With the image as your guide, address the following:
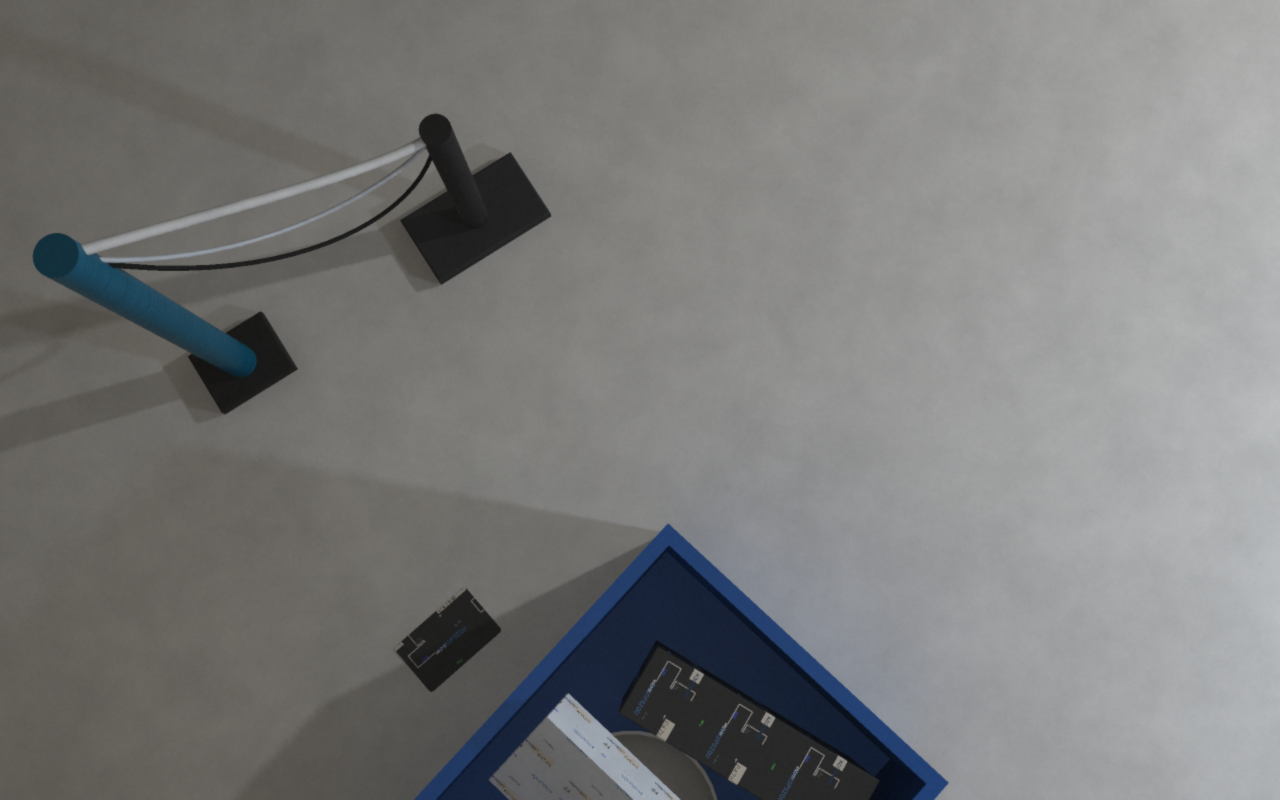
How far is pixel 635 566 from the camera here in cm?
111.4

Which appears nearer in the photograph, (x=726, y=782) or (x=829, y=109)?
(x=726, y=782)

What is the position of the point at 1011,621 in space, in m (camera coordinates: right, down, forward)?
(0.342, 0.204, 1.273)

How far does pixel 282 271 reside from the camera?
132.4 centimetres

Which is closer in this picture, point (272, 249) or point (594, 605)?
point (594, 605)

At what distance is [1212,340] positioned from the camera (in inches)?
51.53

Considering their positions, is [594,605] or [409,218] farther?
[409,218]

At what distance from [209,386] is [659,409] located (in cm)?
42.1

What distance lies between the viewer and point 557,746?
1.074m

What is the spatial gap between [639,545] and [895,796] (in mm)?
320

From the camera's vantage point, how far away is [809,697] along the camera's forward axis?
1.262 m

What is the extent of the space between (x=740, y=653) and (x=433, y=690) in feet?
0.929

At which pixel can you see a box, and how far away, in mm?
(738, 734), 1096 mm

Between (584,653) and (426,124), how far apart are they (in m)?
0.501

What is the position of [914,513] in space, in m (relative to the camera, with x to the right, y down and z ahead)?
(0.255, 0.106, 1.288)

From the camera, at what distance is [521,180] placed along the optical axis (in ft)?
4.330

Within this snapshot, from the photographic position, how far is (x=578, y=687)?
1265 mm

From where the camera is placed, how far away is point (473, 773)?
1.255 metres
